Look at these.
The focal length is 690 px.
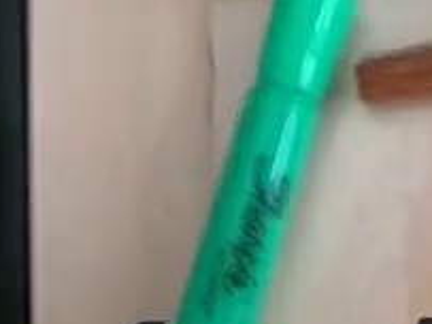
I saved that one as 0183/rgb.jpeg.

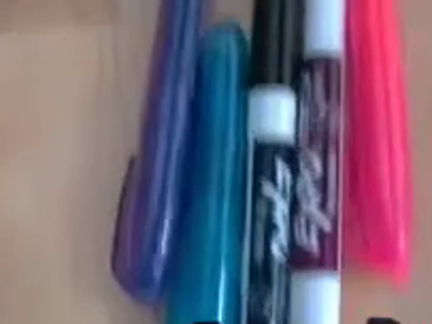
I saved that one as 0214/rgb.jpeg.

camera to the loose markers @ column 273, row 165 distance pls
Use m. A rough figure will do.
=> 0.15 m
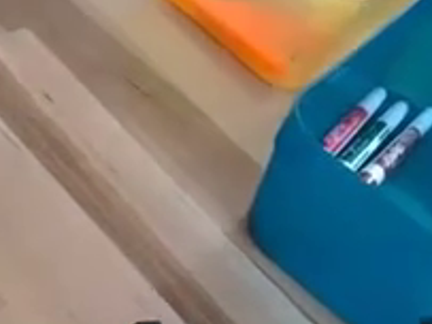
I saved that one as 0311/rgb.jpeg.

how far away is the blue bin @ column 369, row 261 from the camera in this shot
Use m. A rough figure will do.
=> 0.25 m
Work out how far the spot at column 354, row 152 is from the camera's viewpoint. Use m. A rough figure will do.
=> 0.34 m
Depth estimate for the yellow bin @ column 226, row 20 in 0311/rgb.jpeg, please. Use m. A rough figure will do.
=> 0.36 m
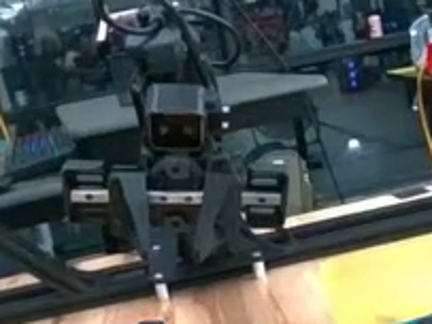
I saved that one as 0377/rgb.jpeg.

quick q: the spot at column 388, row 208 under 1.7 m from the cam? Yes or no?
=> Yes
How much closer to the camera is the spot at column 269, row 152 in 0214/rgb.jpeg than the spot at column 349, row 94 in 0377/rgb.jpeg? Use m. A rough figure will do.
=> 3.08 m
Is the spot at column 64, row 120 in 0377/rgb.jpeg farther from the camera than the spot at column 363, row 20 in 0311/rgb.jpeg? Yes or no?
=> Yes
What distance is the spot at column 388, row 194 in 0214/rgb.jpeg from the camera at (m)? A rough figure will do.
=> 0.15 m
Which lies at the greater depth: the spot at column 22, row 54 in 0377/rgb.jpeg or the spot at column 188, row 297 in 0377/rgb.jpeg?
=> The spot at column 22, row 54 in 0377/rgb.jpeg
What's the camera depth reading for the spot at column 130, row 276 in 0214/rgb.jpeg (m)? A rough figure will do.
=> 0.15 m
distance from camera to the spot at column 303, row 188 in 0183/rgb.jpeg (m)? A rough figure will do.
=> 0.16 m
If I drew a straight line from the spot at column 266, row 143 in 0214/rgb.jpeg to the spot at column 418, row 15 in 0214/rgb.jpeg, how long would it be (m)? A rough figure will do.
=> 0.05 m
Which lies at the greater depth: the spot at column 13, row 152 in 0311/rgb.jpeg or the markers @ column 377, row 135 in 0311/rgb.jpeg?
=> The markers @ column 377, row 135 in 0311/rgb.jpeg
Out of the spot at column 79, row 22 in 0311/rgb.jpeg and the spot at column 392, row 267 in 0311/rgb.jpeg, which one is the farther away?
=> The spot at column 79, row 22 in 0311/rgb.jpeg
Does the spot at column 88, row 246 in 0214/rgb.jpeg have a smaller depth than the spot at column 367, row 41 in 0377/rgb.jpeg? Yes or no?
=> Yes
